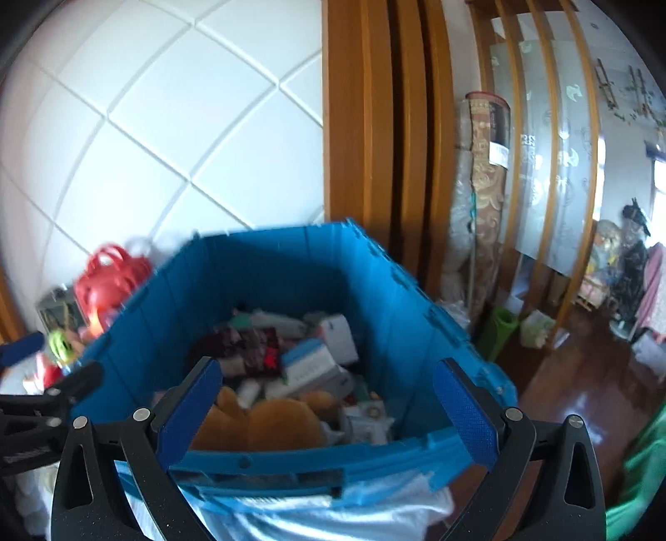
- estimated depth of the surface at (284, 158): 752 mm
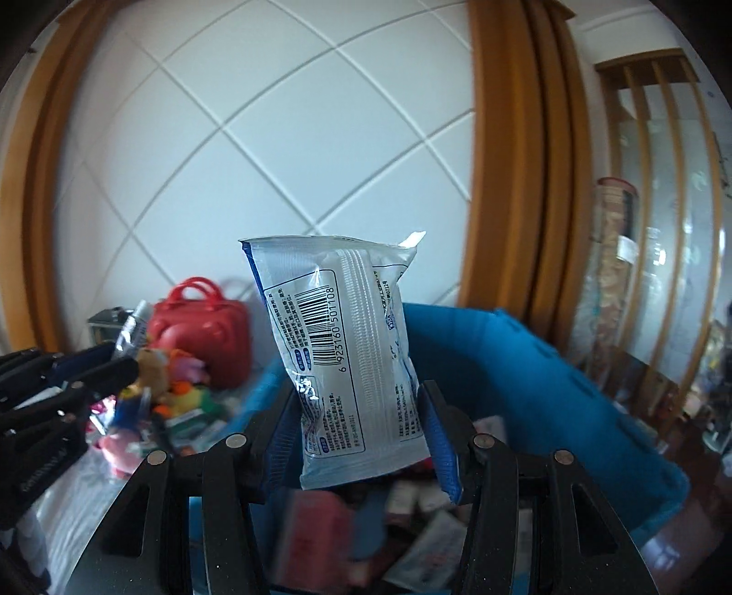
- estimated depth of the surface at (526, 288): 732 mm
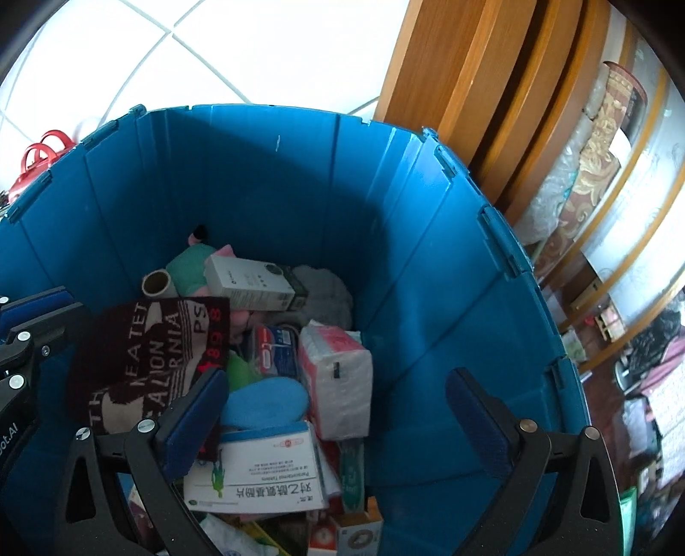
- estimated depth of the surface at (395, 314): 268 mm
